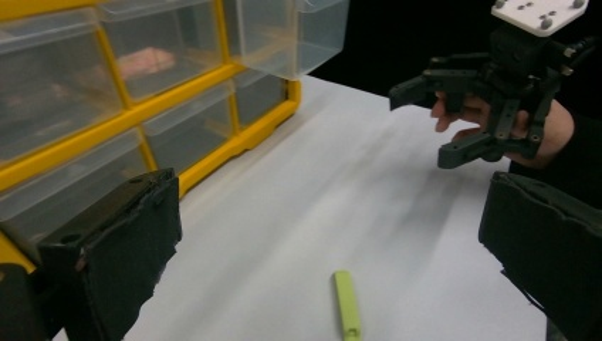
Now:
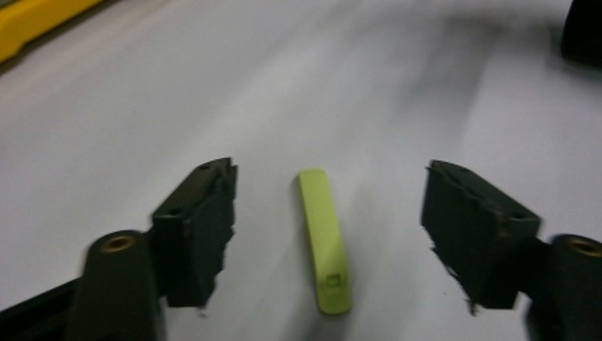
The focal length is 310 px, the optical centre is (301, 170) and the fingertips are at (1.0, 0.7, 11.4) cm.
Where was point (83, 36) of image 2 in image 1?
[212, 184]
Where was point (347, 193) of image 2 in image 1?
[362, 287]
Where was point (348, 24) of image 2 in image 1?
[367, 175]
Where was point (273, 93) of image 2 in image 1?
[320, 222]
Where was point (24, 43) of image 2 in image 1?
[187, 190]
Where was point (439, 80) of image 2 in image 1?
[421, 214]
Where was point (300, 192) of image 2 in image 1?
[335, 284]
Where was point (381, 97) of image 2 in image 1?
[385, 225]
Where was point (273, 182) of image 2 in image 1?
[319, 278]
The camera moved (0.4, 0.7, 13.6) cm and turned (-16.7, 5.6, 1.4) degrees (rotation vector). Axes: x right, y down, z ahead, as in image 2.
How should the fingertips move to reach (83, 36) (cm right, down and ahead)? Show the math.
In image 1: (212, 184)
Lens distortion: small
Corrected for the turn = (212, 184) rotated by (16.7, -5.6, -1.4) degrees = (174, 94)
Parallax in x = 174 - 83 = 91 px
Pixels from centre = 174 - 301 = -127 px
Depth = (focal length × move right - pixels from centre × move ahead) / parallax = (310 × 0.4 - (-127) × 13.6) / 91 = (124 - (-1727.2)) / 91 = 1851.2 / 91 = 20.3 cm
Right of the camera ≈ -14.5 cm
Down from the camera ≈ -8.9 cm
From the fingertips = (right, down, depth) - fingertips = (-14.5, -8.9, 20.3) - (1.0, 0.7, 11.4) = (-15.5, -9.6, 8.9) cm
Would the fingertips close on that exact spot? no
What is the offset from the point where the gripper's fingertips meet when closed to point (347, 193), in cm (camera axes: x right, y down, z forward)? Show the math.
In image 1: (362, 287)
Lens distortion: small
Corrected for the turn = (362, 287) rotated by (16.7, -5.6, -1.4) degrees = (330, 190)
Parallax in x = 330 - 347 = -17 px
Pixels from centre = 330 - 301 = 29 px
Depth = (focal length × move right - pixels from centre × move ahead) / parallax = (310 × 0.4 - 29 × 13.6) / (-17) = (124 - 394.4) / (-17) = -270.4 / (-17) = 15.9 cm
Right of the camera = (x - centre x) × depth / focal length = (347 - 301) × 15.9 / 310 = 2.4 cm
Down from the camera = (y - centre y) × depth / focal length = (193 - 170) × 15.9 / 310 = 1.2 cm
From the fingertips = (right, down, depth) - fingertips = (2.4, 1.2, 15.9) - (1.0, 0.7, 11.4) = (1.4, 0.5, 4.5) cm
Would the fingertips close on that exact spot? no
